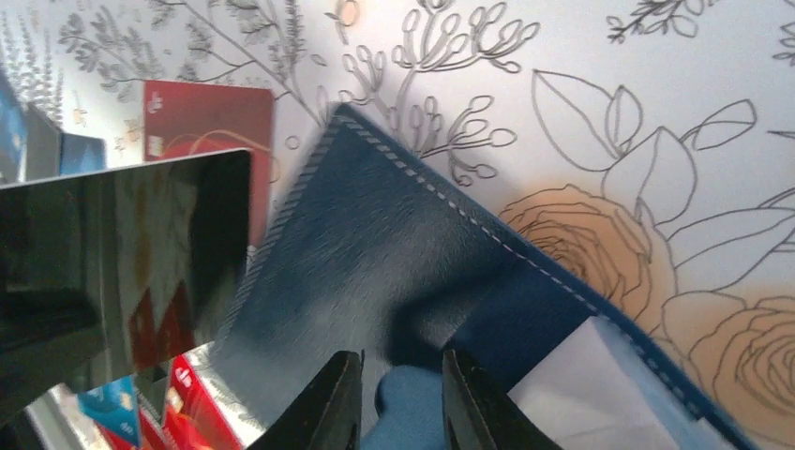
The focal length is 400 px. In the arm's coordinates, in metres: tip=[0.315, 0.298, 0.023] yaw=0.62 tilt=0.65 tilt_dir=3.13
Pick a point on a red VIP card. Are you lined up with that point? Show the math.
Red VIP card: pixel (202, 117)
Going straight down, the gripper lands at: (429, 356)
Error right in the image ≈ -0.099 m
Error up in the image ≈ 0.073 m
Image right, in the arm's axes = (cos(yaw), sin(yaw)) = (cos(0.62), sin(0.62)) = (0.814, 0.581)
Image up, in the arm's axes = (-sin(yaw), cos(yaw)) = (-0.581, 0.814)
Move = error right × image right + error up × image up = -0.099 × (0.814, 0.581) + 0.073 × (-0.581, 0.814) = (-0.123, 0.002) m
Goal = tip + move = (0.315, 0.298) + (-0.123, 0.002) = (0.192, 0.300) m
Length of the move = √((-0.123)² + 0.002²) = 0.123 m
Lined up (within 0.02 m)? 0.123 ≥ 0.02, so no
